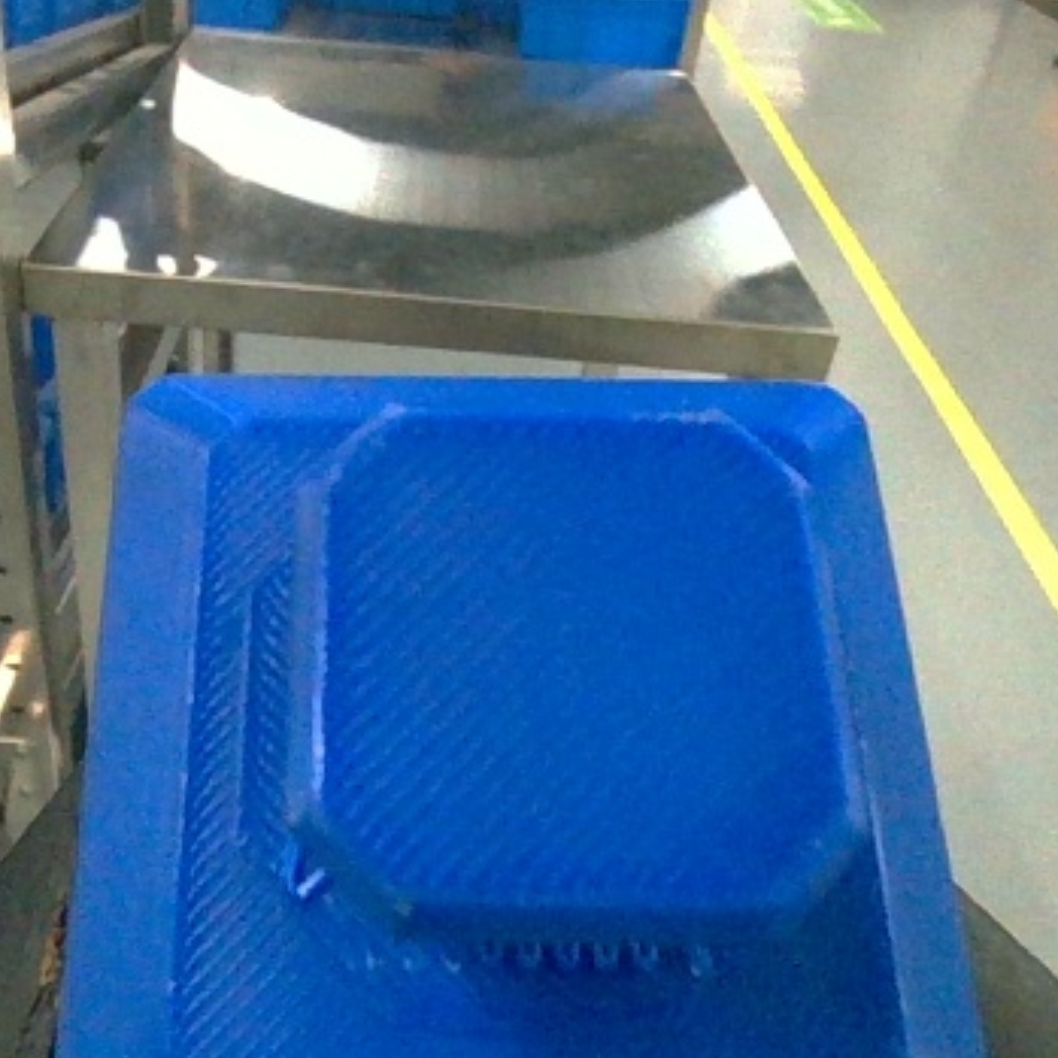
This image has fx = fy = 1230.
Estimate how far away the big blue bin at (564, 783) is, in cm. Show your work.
Actual size ≈ 4.5 cm
Edge pixels: (89, 783), (932, 783)
Size in pixels = 932 − 89 = 843 px
Distance = focal length × actual size / size in pixels = 1230 × 4.5 / 843 = 6.6 cm
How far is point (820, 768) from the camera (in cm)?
6.2
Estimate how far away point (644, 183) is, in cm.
102.9
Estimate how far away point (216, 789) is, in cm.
6.3
